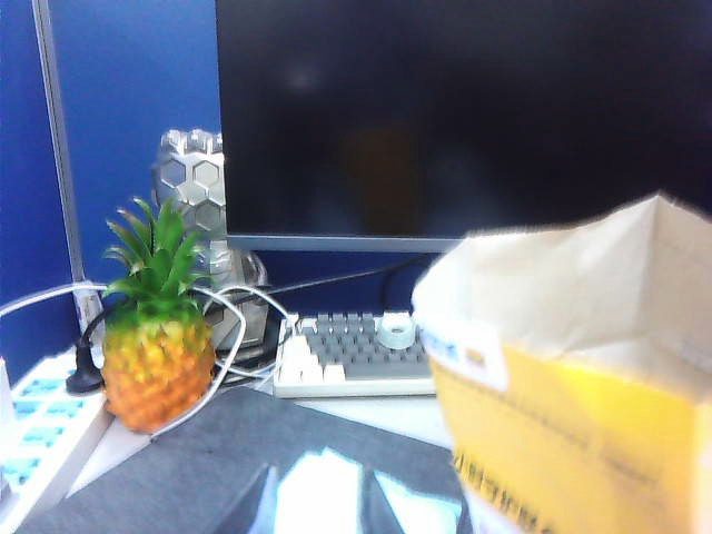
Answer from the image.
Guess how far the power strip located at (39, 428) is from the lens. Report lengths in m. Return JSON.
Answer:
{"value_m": 0.447}
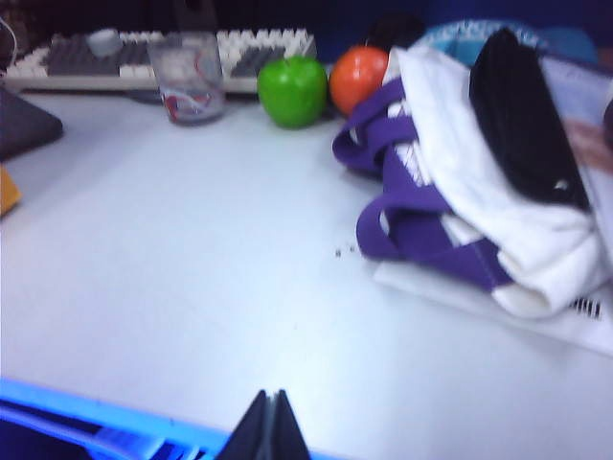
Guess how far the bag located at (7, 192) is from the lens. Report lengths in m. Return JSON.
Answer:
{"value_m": 0.385}
